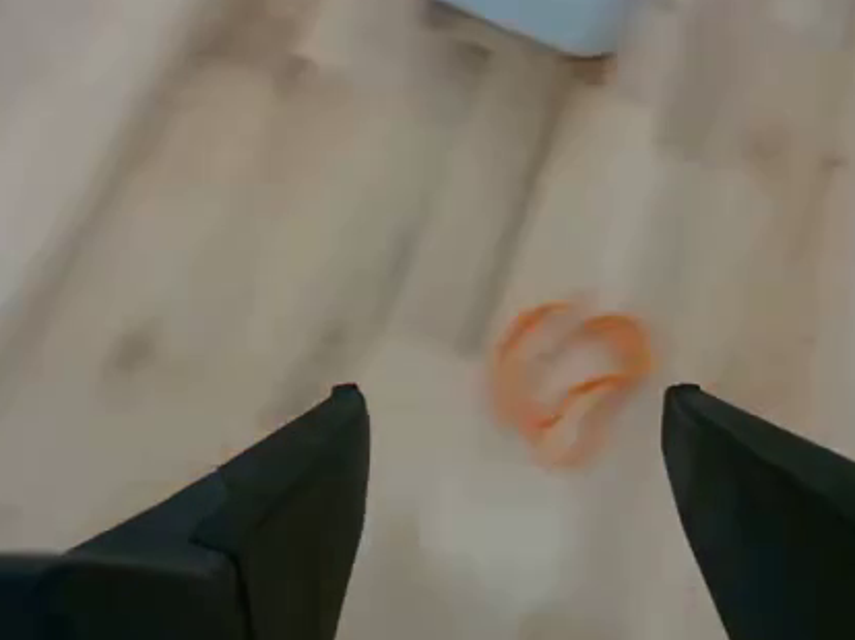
Input: sideways move needed to align with the white basket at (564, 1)?
1: 3.8 centimetres left
2: 3.8 centimetres right
Output: 2
Input: Along the gripper's forward direction, how far do the fingertips have left to the white basket?
1: 23.5 centimetres
2: 11.3 centimetres
Output: 1
Input: how about the white basket, up or down from the gripper axis in the gripper cam?
1: up
2: down
Output: 1
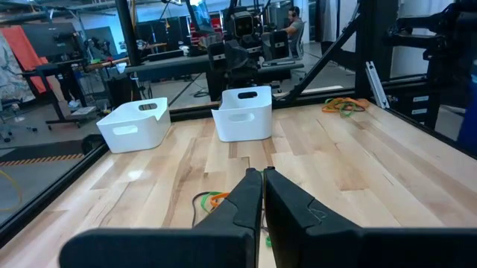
Input: sideways move needed to align with the white basket at (242, 116)?
Output: 0.7 centimetres left
Input: Along the gripper's forward direction, how far do the fingertips have left to the white basket at (242, 116)?
1: 42.1 centimetres
2: 63.9 centimetres
3: 27.7 centimetres
Output: 1
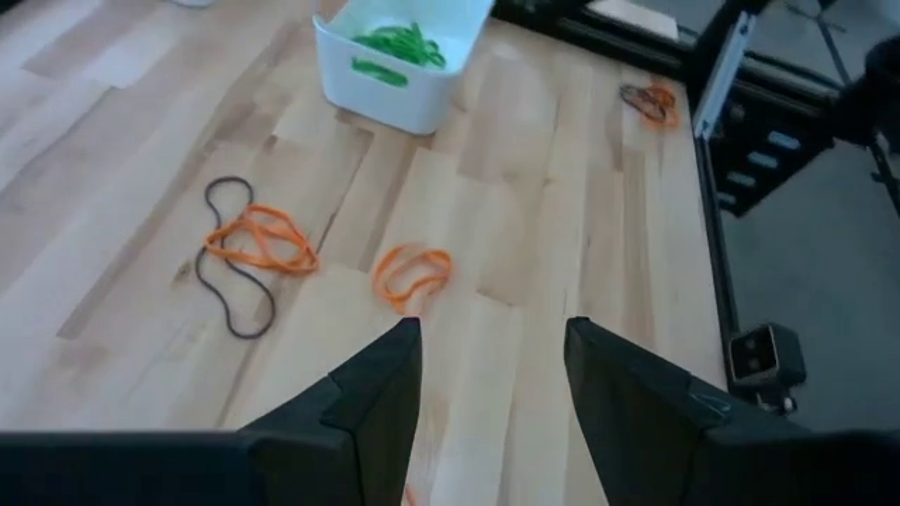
Input: sideways move needed to align with the white basket at (408, 107)?
1: 5.5 centimetres right
2: 5.5 centimetres left
Output: 2
Input: Along the gripper's forward direction, how far do the fingertips have left to the white basket at (408, 107)?
1: 36.0 centimetres
2: 72.0 centimetres
Output: 1
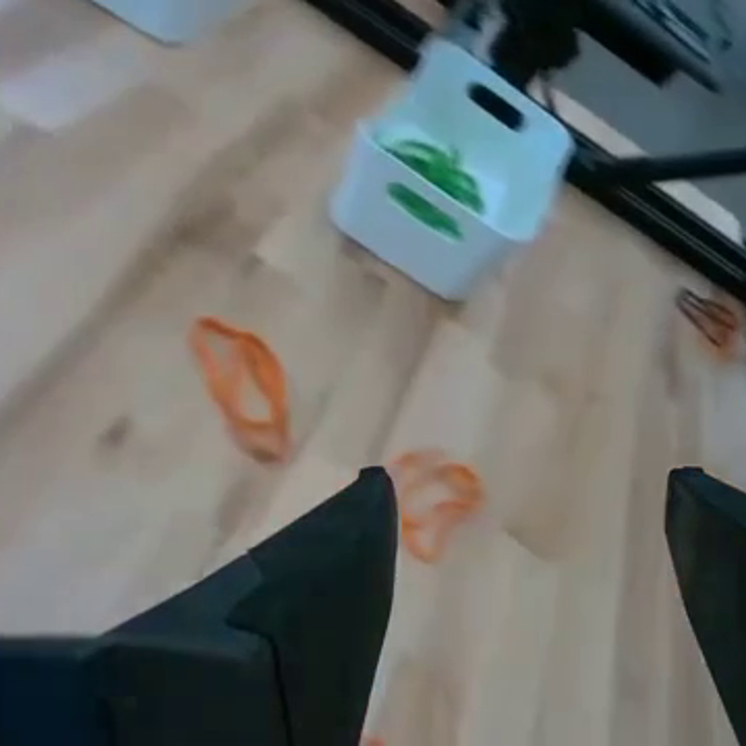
Input: sideways move needed to align with the white basket at (448, 245)?
1: 2.9 centimetres right
2: 2.9 centimetres left
Output: 2
Input: Along the gripper's forward direction, how far do the fingertips have left to the white basket at (448, 245)?
1: 37.2 centimetres
2: 12.8 centimetres
3: 21.8 centimetres
4: 63.3 centimetres
Output: 1
